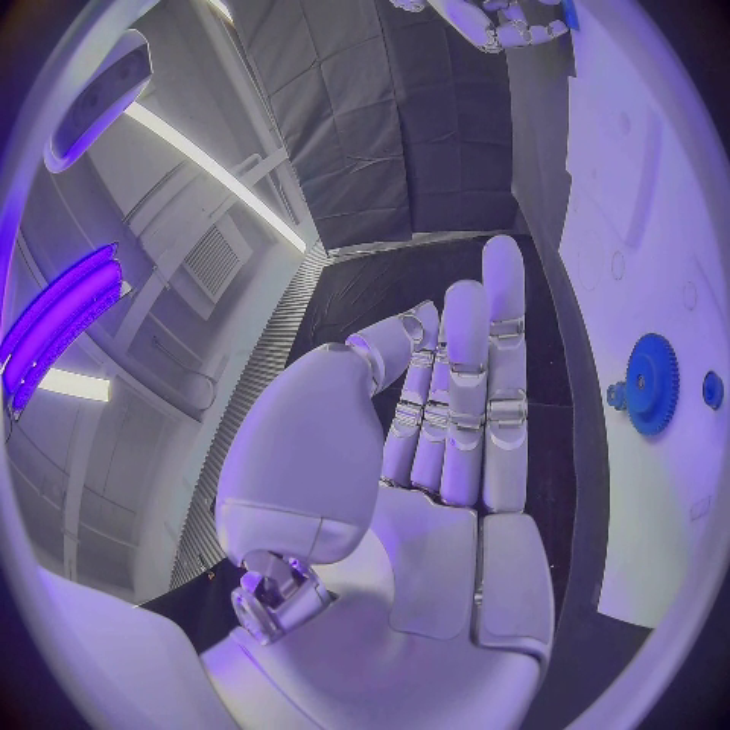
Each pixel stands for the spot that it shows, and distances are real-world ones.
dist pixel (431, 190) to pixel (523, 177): 692 mm
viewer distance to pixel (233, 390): 1140 mm
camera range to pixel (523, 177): 328 mm
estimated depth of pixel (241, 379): 1164 mm
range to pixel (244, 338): 1387 mm
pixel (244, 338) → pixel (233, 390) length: 387 mm
